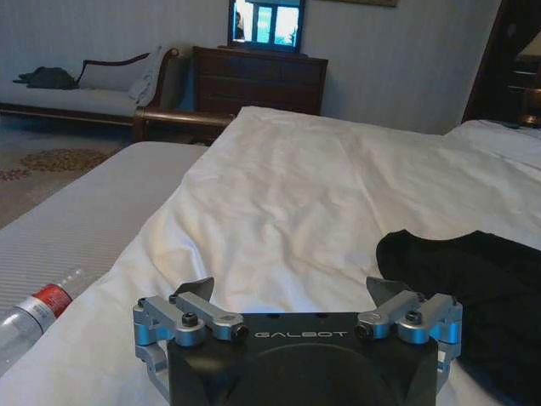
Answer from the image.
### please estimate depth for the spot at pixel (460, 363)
0.331 meters, roughly.

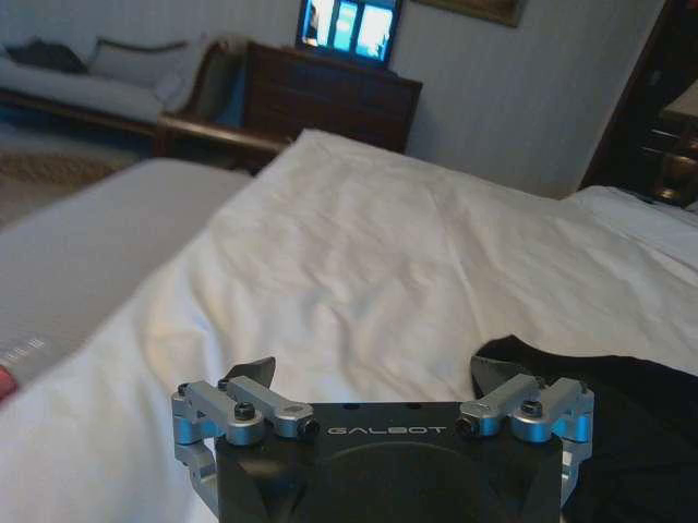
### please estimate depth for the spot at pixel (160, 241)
0.926 meters, roughly.

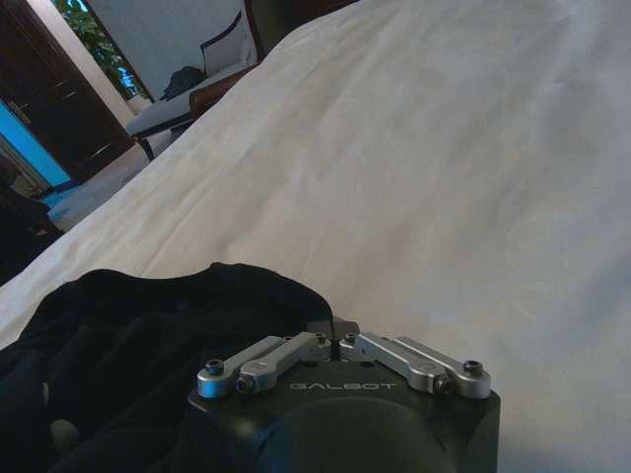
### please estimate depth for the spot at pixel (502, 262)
0.213 meters, roughly.

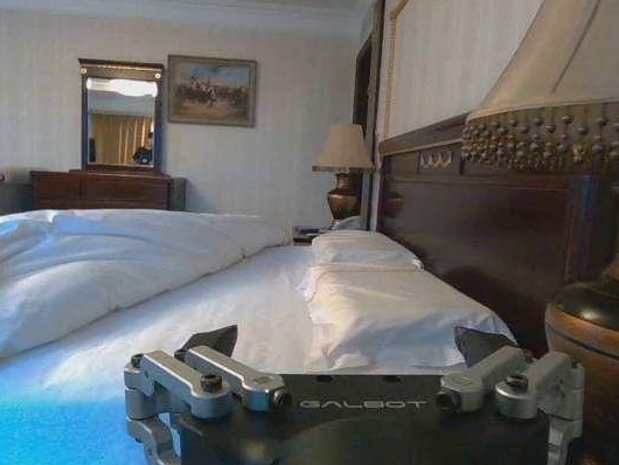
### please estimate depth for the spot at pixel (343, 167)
2.915 meters, roughly.

